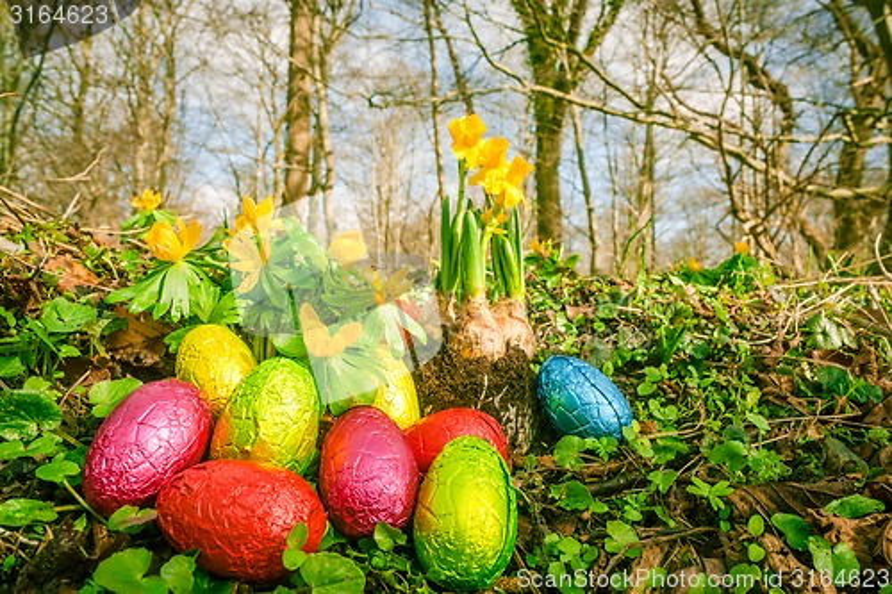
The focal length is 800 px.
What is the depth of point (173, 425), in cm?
28.1
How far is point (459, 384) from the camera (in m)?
0.35
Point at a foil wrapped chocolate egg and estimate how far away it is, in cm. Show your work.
Position in the image: (239, 516)
Endpoints: (157, 509), (325, 525)
Span in pixels = sqrt((325 - 157)^2 + (525 - 509)^2) = 169 px
True span: about 5.4 cm
Distance = focal length * true span / span in pixels = 800 * 5.4 / 169 = 25.6 cm
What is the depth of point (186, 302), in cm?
33.1
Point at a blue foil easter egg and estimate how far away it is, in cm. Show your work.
Position in the image: (582, 398)
Endpoints: (539, 370), (621, 429)
Span in pixels = sqrt((621 - 539)^2 + (429 - 370)^2) = 101 px
True span: about 4.4 cm
Distance = focal length * true span / span in pixels = 800 * 4.4 / 101 = 34.9 cm
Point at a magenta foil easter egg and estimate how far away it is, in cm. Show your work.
Position in the image: (145, 445)
Endpoints: (90, 503), (198, 391)
Span in pixels = sqrt((198 - 90)^2 + (503 - 391)^2) = 156 px
True span: about 5.4 cm
Distance = focal length * true span / span in pixels = 800 * 5.4 / 156 = 27.7 cm
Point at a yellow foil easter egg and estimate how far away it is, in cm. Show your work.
Position in the image: (272, 418)
Endpoints: (234, 459), (309, 371)
Span in pixels = sqrt((309 - 234)^2 + (459 - 371)^2) = 116 px
True span: about 4.1 cm
Distance = focal length * true span / span in pixels = 800 * 4.1 / 116 = 28.3 cm
